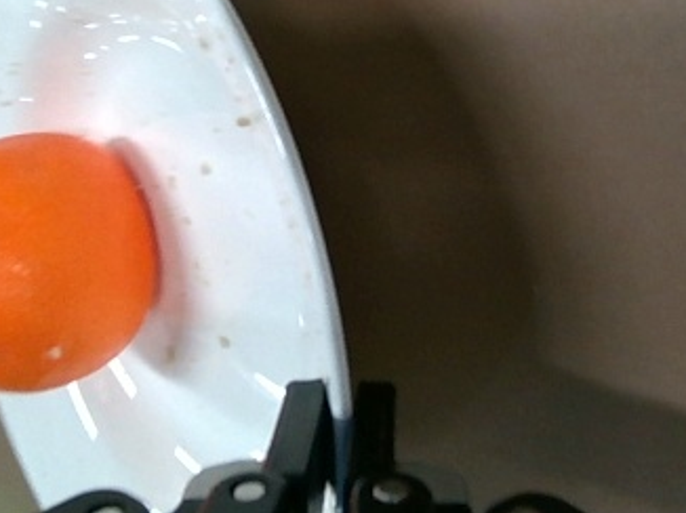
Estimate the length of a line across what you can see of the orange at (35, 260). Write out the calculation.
Physical span ≈ 7.1 cm
Edge pixels: (7, 137), (64, 383)
Span in the image = √((64 - 7)² + (383 - 137)²) = 253 px
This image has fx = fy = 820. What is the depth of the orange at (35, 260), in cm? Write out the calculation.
Distance = focal length · physical span / span in the image = 820 · 7.1 / 253 = 23.0 cm
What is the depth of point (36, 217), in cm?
21.9
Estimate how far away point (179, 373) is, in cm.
25.3
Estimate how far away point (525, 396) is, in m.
0.19
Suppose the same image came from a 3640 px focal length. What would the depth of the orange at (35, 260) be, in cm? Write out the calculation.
Distance = focal length · physical span / span in the image = 3640 · 7.1 / 253 = 102.2 cm
